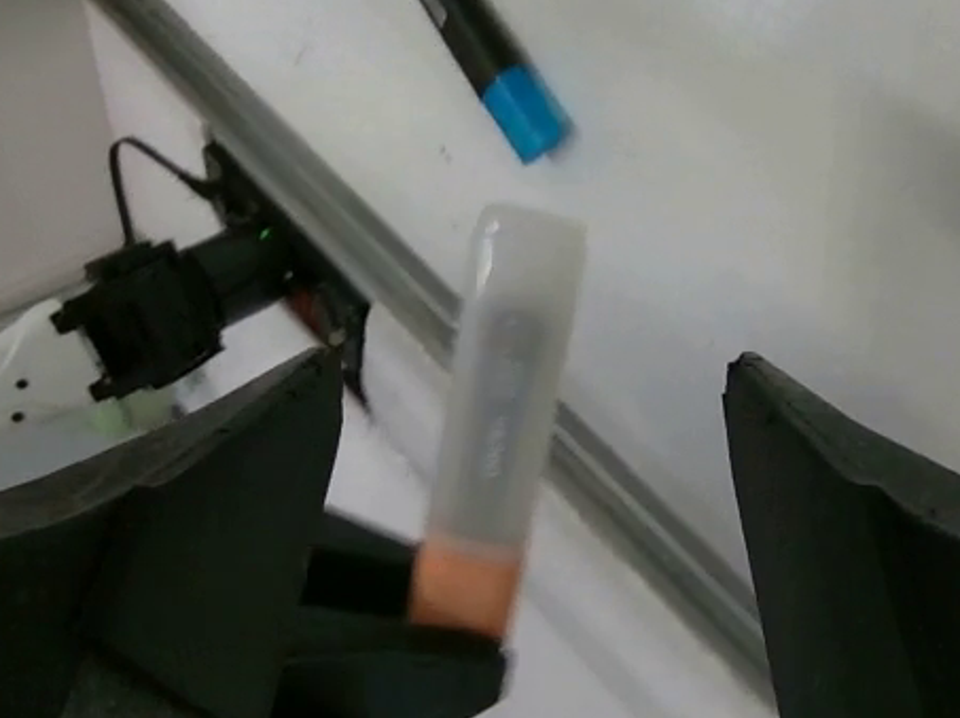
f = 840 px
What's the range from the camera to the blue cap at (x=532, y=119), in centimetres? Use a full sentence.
The distance from the camera to the blue cap at (x=532, y=119) is 33.1cm.
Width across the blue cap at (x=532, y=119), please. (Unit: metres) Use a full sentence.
The width across the blue cap at (x=532, y=119) works out to 0.025m.
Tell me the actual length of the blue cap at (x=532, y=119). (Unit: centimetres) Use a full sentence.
Based on the photo, the length of the blue cap at (x=532, y=119) is estimated at 3.5cm.
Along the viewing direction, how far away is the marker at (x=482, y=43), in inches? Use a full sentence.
The depth of the marker at (x=482, y=43) is 13.1in.
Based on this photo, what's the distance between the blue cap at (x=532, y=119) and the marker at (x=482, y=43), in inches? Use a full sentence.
The estimated distance from the marker at (x=482, y=43) to the blue cap at (x=532, y=119) is 1.5in.
